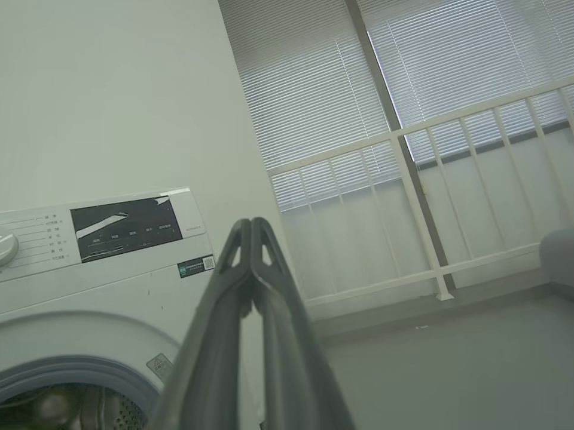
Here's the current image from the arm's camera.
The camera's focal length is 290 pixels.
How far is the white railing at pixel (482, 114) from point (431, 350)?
~119 centimetres

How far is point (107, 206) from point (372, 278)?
~152 centimetres

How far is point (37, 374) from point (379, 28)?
~192 centimetres

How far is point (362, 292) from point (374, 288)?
~7 centimetres

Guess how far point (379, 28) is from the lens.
~158 centimetres

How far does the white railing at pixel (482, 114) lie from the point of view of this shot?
~153 centimetres

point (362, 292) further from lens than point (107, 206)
yes

